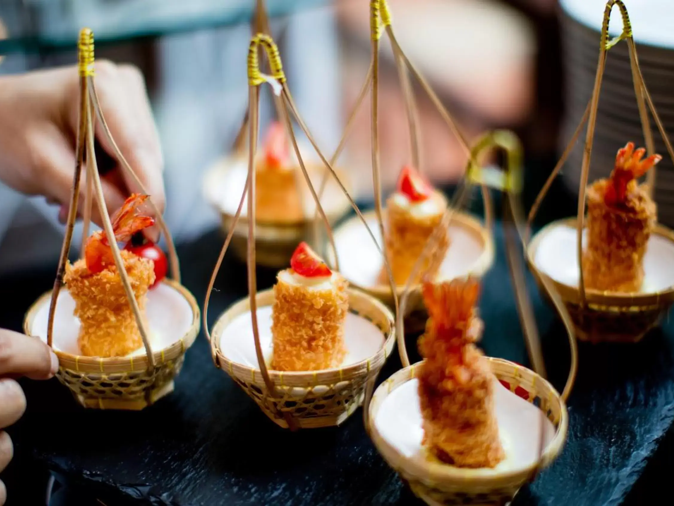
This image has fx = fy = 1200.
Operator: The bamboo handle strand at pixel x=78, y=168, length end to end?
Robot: 14.2cm
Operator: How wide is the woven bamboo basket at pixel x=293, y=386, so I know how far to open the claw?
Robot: 8.7cm
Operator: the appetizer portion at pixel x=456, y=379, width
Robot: 3.2cm
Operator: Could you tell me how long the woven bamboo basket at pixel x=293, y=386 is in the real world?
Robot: 18.9cm
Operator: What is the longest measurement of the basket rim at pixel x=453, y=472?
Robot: 8.3cm
